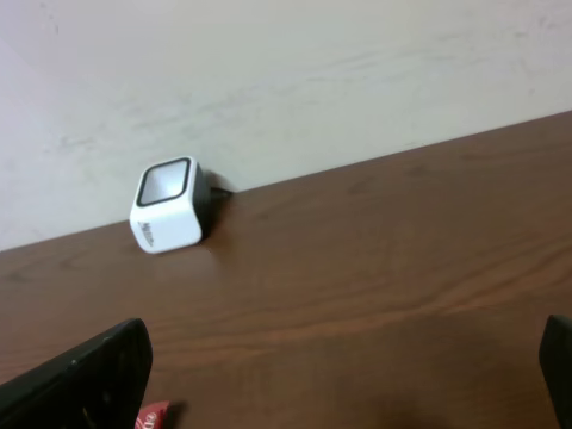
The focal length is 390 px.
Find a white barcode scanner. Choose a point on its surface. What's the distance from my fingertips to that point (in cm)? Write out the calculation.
Where the fingertips would meet: pixel (340, 355), depth: about 9.5 cm
White barcode scanner: pixel (168, 205), depth: about 48.3 cm
Forward = object depth - fingertip depth = 48.3 - 9.5 = 38.8 cm
Right of the fingertips: about -21.6 cm
Down from the fingertips: about -4.4 cm
Straight-line distance = sqrt(forward^2 + right^2 + down^2) = sqrt(38.8^2 + (-21.6)^2 + (-4.4)^2) = 44.6 cm
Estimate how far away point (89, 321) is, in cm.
42.9
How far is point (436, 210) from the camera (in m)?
0.44
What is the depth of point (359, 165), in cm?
59.6
